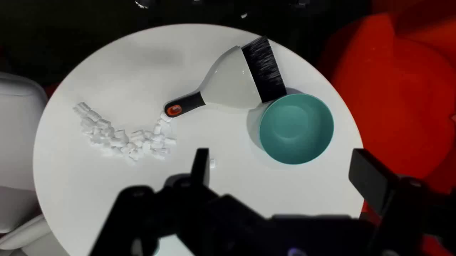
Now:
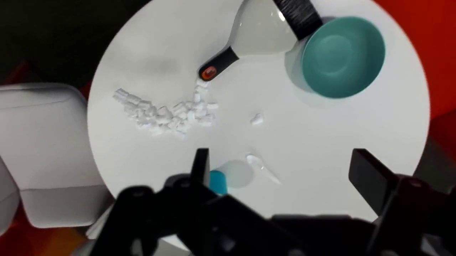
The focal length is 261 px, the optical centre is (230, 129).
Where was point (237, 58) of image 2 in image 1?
[203, 104]
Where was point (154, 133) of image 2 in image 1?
[105, 153]
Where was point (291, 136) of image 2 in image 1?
[239, 187]
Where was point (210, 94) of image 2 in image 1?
[170, 129]
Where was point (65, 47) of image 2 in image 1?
[46, 43]
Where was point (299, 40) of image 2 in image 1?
[263, 102]
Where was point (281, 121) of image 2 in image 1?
[232, 171]
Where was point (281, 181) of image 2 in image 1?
hidden
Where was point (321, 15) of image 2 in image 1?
[286, 86]
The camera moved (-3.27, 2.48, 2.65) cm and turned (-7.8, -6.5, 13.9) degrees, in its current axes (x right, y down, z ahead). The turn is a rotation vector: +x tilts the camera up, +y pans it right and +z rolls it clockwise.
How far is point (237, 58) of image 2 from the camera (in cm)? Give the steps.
In image 1: (203, 104)
Lens distortion: small
Corrected for the turn = (203, 104) rotated by (7.8, 6.5, -13.9) degrees = (223, 72)
Shift in x = 223 - 237 = -14 px
Pixels from centre = 223 - 230 = -7 px
Depth = (focal length · move right - pixels from centre · move ahead) / shift = (261 · (-3.27) - (-7) · 2.65) / (-14) = (-853.47 - (-18.55)) / (-14) = -834.92 / (-14) = 59.6 cm
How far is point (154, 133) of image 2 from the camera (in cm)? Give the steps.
In image 1: (105, 153)
Lens distortion: small
Corrected for the turn = (105, 153) rotated by (7.8, 6.5, -13.9) degrees = (145, 142)
Shift in x = 145 - 154 = -9 px, too small to triangulate
Estimated depth ≈ 70.5 cm
